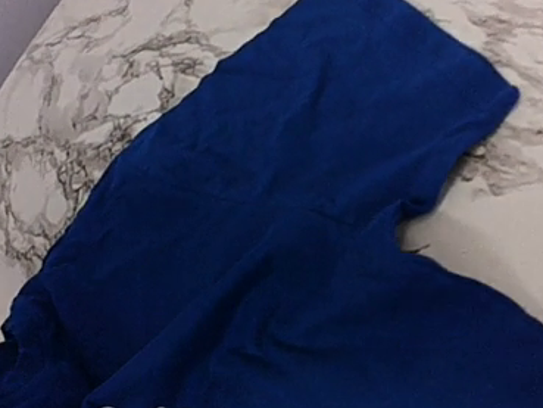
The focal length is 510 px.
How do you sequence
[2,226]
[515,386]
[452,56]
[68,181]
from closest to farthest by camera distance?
1. [515,386]
2. [452,56]
3. [68,181]
4. [2,226]

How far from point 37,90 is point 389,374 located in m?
0.43

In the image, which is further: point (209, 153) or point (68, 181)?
point (68, 181)

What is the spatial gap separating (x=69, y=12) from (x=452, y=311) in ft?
1.67

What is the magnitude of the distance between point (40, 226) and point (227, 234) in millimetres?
185

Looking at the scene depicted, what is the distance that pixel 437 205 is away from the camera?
0.22 meters

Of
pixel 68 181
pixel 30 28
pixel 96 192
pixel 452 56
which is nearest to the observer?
pixel 452 56

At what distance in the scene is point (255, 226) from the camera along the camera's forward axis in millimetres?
253

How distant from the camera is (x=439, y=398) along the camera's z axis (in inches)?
7.11

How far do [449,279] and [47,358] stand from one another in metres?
0.22

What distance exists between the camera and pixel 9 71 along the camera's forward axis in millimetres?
593

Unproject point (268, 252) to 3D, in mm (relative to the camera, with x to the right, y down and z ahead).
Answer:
(-1, 22, 230)

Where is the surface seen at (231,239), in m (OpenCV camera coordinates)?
(-0.020, 0.018, 0.258)

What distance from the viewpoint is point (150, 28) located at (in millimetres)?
403

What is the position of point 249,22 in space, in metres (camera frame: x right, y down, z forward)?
(-0.015, -0.128, 0.343)

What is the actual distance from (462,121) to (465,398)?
123 millimetres

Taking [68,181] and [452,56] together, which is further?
[68,181]

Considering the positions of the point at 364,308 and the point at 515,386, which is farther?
the point at 364,308

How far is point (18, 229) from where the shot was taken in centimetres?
37.7

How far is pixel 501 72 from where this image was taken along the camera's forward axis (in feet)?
0.77

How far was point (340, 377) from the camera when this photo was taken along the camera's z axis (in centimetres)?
20.3

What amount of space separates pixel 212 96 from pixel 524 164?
0.636ft

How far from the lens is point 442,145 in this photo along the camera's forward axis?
220 mm
